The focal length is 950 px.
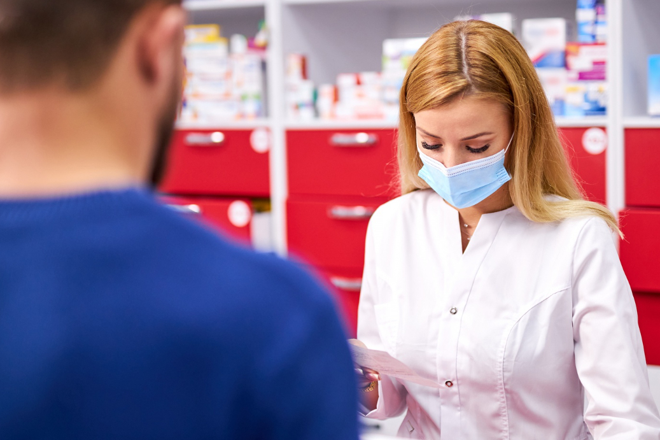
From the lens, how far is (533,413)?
66.4 inches

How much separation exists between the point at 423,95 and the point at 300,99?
5.06 ft

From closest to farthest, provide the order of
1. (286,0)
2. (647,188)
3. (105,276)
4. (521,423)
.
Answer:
1. (105,276)
2. (521,423)
3. (647,188)
4. (286,0)

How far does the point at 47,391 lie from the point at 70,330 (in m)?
0.04

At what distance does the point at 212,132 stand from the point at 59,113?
2.89 meters

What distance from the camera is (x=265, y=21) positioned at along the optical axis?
3.38m

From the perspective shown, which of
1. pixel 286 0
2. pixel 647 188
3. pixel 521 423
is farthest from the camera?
pixel 286 0

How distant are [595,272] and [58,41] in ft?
4.12

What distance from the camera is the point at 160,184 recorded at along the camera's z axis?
26.1 inches

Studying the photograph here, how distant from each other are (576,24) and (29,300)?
2.97 meters

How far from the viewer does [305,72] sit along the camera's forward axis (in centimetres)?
330

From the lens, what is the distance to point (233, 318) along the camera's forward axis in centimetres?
55

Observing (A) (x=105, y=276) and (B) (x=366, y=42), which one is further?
(B) (x=366, y=42)

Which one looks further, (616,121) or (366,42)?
(366,42)

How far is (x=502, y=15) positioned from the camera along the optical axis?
9.34 ft

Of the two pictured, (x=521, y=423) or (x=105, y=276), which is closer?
(x=105, y=276)

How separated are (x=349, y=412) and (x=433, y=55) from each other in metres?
1.27

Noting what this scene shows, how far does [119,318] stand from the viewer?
0.53 m

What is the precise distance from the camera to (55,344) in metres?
0.52

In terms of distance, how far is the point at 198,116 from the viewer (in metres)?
3.50

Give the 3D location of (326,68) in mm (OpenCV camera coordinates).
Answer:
(-11, -550, 3443)

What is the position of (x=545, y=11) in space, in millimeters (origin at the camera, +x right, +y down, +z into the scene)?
(755, -733, 3295)

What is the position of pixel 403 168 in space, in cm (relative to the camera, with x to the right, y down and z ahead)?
(16, -11, 200)
